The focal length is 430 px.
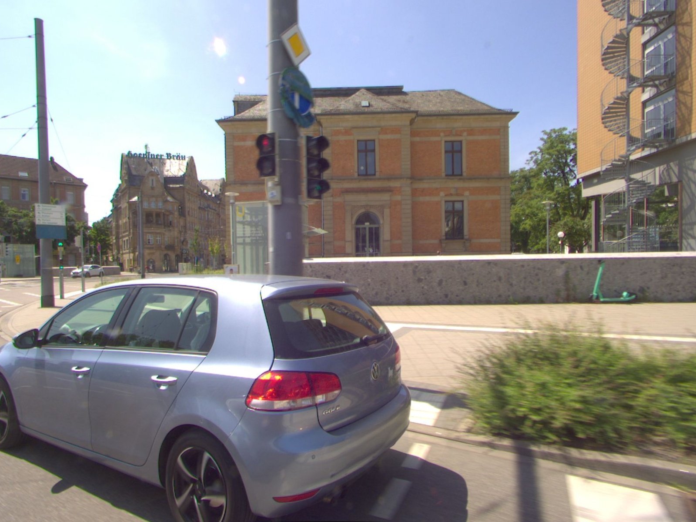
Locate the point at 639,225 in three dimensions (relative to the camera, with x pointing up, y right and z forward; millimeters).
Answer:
(2206, 18607, 28299)

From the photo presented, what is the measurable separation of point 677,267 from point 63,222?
66.9ft

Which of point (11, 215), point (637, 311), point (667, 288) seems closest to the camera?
point (637, 311)

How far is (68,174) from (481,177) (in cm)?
7609

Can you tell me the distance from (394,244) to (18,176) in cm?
7153

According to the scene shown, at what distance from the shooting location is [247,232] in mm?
21235

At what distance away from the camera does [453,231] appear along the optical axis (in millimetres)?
30514

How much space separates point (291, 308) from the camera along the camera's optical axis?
239 cm

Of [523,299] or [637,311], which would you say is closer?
[637,311]

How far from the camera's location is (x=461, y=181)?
30.2 metres

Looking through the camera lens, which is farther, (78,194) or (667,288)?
(78,194)

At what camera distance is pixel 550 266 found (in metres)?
12.3

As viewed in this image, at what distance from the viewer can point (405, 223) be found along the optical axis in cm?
2951

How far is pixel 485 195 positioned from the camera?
1196 inches

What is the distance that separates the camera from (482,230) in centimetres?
3037

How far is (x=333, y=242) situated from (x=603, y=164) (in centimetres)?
1769

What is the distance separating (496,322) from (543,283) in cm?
376

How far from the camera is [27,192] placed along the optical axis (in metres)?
70.5

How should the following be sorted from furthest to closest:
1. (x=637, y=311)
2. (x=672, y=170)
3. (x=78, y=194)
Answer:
(x=78, y=194)
(x=672, y=170)
(x=637, y=311)

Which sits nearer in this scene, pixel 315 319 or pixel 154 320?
pixel 315 319

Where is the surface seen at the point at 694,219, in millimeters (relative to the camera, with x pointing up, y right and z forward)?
(2235, 19676, 25298)

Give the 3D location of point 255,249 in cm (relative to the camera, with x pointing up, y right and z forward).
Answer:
(54, -465, 2124)

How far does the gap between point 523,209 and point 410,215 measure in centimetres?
4059
